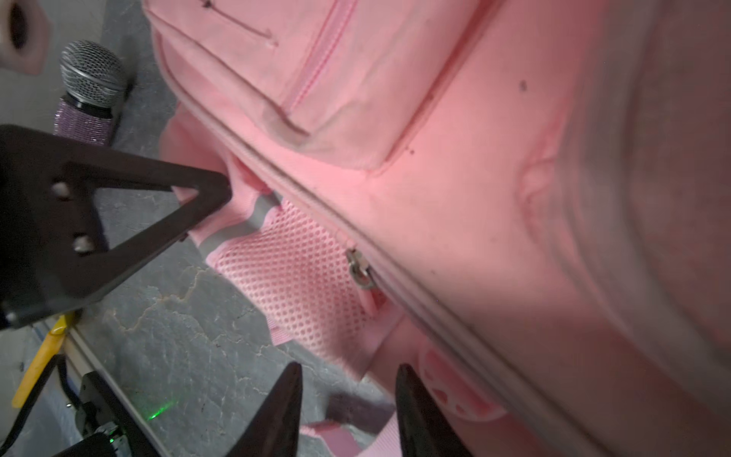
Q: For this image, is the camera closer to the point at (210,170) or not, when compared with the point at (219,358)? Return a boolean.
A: True
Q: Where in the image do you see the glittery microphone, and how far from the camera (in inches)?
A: (91,78), 9.8 inches
